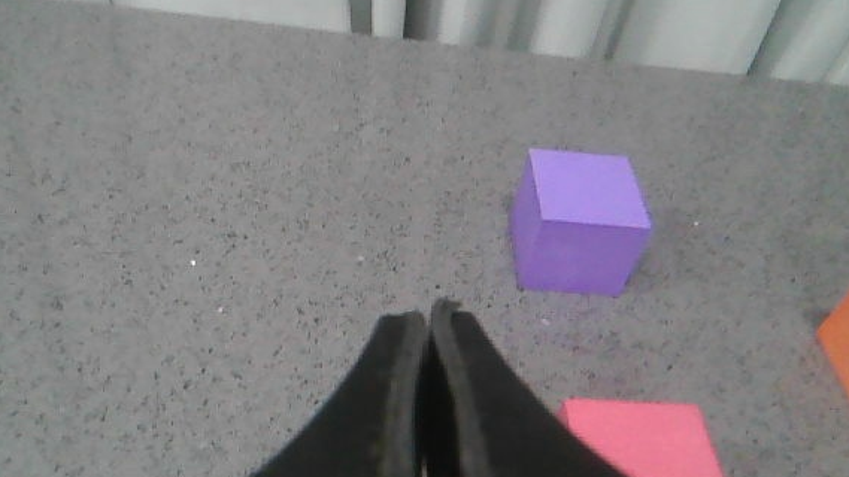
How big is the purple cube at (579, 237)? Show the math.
Physical size ≈ 8.1 cm
Edge pixels: (575, 291), (586, 154)
Size in the image = √((586 − 575)² + (291 − 154)²) = 137 px
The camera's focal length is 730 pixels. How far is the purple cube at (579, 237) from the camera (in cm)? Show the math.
Distance = focal length × physical size / size in the image = 730 × 8.1 / 137 = 43.2 cm
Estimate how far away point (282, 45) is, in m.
0.593
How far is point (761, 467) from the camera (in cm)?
36.5
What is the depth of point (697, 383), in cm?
39.7
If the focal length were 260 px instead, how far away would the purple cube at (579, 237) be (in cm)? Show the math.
Distance = focal length × physical size / size in the image = 260 × 8.1 / 137 = 15.4 cm
